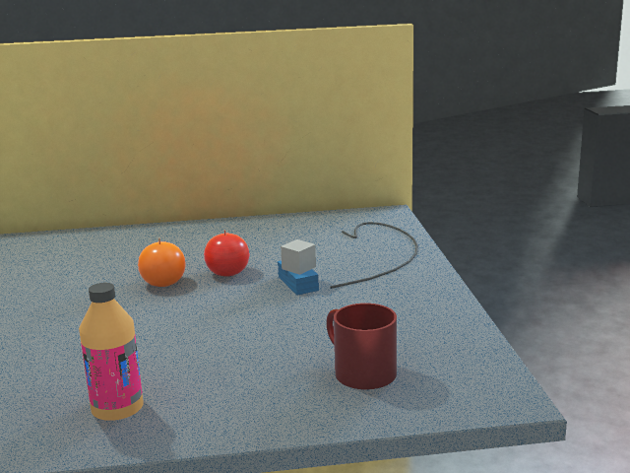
Question: how far is it the mug at column 363, row 349 to the block at column 299, row 281
Answer in metres. No need to be exact.
Answer: Approximately 0.3 m.

Question: Estimate, in the real 3D scene, the distance from the spot at column 119, row 125 to the spot at column 136, row 293. Answer in metres. No need to be exact.
Answer: Approximately 0.4 m.

Question: What's the depth to the block at column 299, row 281, in metres? No need to be exact.
Answer: Approximately 1.3 m.

Question: I need to know: is the spot at column 616, row 59 nearer the camera than the mug at column 363, row 349 is?
Answer: Nope.

Question: What's the camera's distance to the spot at column 288, row 236, in metres? No need to be exact.
Answer: Approximately 1.6 m.

Question: distance the spot at column 288, row 236 and the spot at column 88, row 347
Answer in metres. No need to be exact.
Answer: Approximately 0.7 m.

